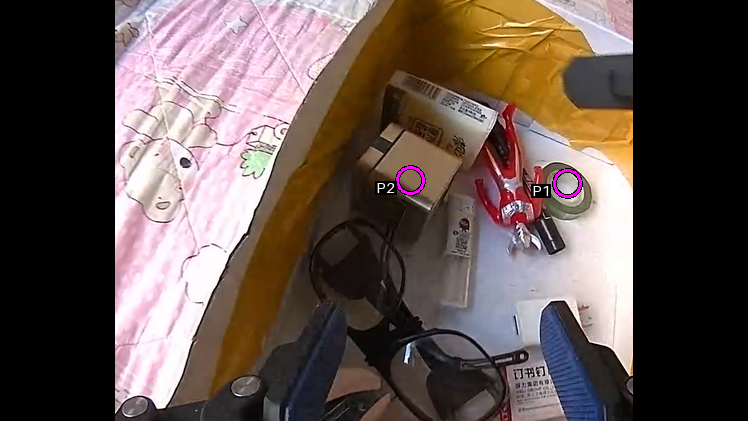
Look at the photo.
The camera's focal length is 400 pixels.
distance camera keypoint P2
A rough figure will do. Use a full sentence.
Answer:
In this image, the depth of keypoint P2 is roughly 22 centimetres.
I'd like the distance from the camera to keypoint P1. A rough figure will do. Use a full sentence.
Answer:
Measured from the camera, keypoint P1 is 29 centimetres away.
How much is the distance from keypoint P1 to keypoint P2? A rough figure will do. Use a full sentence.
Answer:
From keypoint P1 to keypoint P2 it is 15 centimetres.
